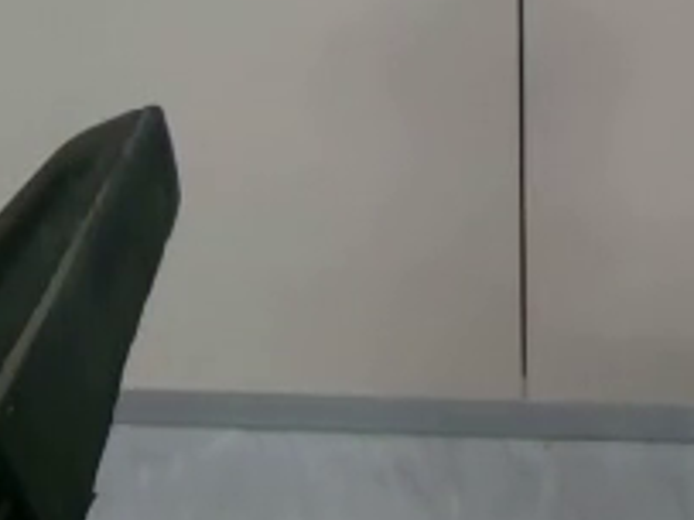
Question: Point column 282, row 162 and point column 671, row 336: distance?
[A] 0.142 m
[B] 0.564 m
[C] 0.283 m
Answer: [C]

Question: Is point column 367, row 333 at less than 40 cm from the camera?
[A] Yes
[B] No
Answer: [B]

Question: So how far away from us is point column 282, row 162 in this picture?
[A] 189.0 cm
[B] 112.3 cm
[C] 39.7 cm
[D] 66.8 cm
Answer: [D]

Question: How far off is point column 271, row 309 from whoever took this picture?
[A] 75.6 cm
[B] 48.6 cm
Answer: [A]

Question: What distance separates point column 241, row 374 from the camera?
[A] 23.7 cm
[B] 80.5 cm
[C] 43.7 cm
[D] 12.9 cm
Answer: [B]

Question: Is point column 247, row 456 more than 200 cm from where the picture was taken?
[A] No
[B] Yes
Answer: [A]

